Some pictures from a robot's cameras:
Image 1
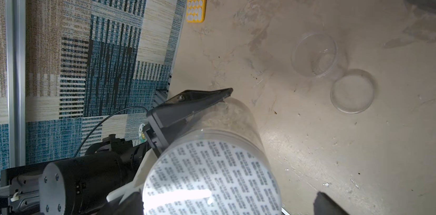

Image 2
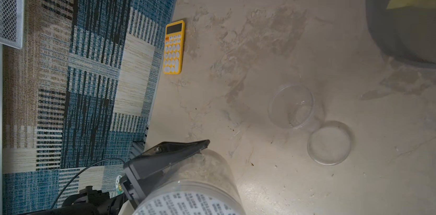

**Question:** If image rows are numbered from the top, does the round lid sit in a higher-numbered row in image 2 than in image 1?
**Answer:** Yes.

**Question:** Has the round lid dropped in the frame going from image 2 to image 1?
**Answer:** No.

